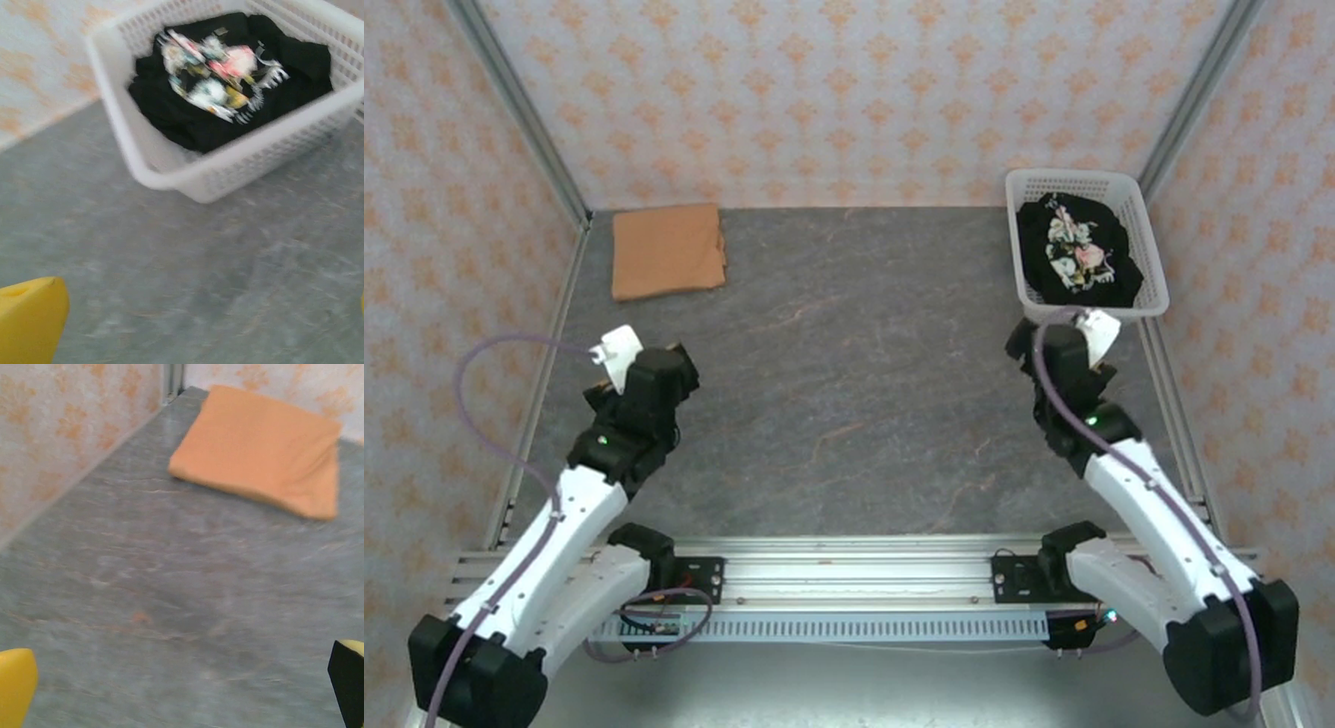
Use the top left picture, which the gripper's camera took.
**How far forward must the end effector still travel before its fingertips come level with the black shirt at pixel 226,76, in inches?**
11.5 inches

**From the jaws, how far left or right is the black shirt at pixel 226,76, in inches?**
0.5 inches right

